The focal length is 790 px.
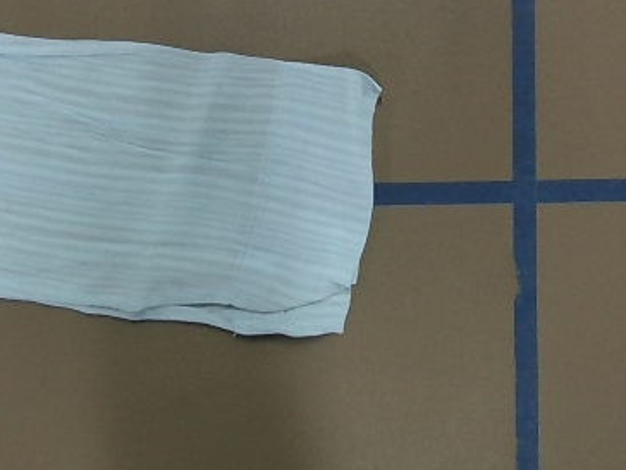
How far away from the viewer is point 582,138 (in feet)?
1.123

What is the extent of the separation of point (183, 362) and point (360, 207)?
10.5 centimetres

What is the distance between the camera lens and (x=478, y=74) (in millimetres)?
344

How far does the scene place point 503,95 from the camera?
0.344 metres

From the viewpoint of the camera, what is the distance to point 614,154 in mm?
342

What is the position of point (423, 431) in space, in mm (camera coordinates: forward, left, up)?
(351, -49, -86)

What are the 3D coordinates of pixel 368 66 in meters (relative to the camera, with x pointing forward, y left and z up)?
(0.347, -0.025, 0.074)

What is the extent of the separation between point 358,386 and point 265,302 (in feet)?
0.182

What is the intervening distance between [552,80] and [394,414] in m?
0.161

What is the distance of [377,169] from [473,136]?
0.044 metres

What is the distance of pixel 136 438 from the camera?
35.8cm

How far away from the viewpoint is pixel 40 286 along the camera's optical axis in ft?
1.164

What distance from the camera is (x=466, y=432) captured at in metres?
0.350

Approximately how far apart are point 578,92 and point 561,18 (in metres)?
0.033

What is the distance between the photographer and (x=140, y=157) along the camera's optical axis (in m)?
0.352

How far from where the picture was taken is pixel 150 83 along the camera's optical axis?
351 millimetres

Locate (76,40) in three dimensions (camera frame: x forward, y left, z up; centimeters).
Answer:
(35.3, 10.6, 8.7)

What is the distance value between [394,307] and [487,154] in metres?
0.078
